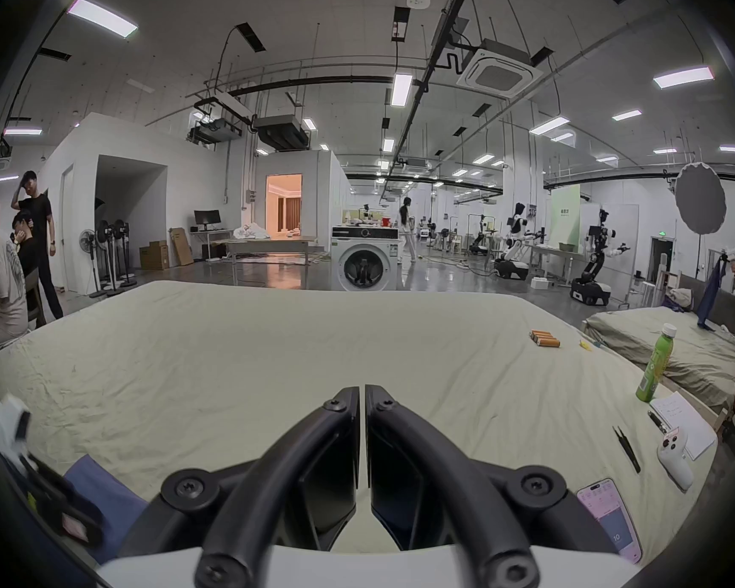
Input: What's the depth to the point at (243, 120)? I need it in m. Reply in plain English.
Output: Close to 4.53 m.
Input: What's the distance from my viewpoint to the point at (259, 391)? I need it in m. Reply in plain English.
Output: Approximately 0.40 m.
Input: I'm wondering how far the point at (377, 352) is from the point at (445, 149). I need it in m. Reply in plain English.
Output: approx 9.57 m
Input: How far into the scene is the point at (445, 149), counting from the camera? I need it in m. Reply in plain English.
Output: I'd estimate 7.78 m.
Input: What distance is there between the point at (522, 147) and the point at (245, 154)? I need it in m. Reply in plain English.
Output: I'd say 8.08 m.
Input: How far away does the point at (522, 147) sit from the point where this was shot? I need it in m. Reply in plain English.
Output: Roughly 5.29 m.
Input: Guess how far the point at (191, 257) is from the lens. I need it in m. Reply in plain English.
Output: Roughly 4.80 m.
